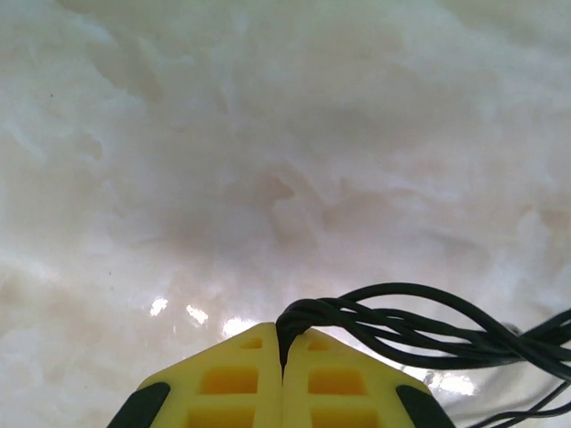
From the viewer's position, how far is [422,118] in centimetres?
12.0

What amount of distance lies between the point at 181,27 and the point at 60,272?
9.9 cm

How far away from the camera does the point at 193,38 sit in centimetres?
11.8

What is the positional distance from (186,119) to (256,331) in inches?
2.96

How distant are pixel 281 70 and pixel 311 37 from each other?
0.01 m

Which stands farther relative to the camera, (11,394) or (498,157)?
(11,394)

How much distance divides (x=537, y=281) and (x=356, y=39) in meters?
0.10

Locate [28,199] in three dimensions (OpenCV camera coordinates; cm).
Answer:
(-9.4, -0.5, 12.9)

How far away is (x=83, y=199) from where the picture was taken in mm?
128

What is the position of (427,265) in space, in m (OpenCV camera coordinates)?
(0.050, 0.018, 0.128)

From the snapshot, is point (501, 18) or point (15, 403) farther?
point (15, 403)

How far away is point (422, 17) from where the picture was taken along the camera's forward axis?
115 mm

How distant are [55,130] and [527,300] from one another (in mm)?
178

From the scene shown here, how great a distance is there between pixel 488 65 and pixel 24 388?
0.21 metres

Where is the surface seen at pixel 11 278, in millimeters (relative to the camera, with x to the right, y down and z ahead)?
(-105, 25, 134)

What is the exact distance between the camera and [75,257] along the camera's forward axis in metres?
0.13

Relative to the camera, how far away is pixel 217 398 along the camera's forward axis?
2.39 inches

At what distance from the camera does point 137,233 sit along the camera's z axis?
0.426ft

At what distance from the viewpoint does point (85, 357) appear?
5.46 inches

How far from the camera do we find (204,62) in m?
0.12

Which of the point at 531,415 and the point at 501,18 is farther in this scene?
the point at 531,415
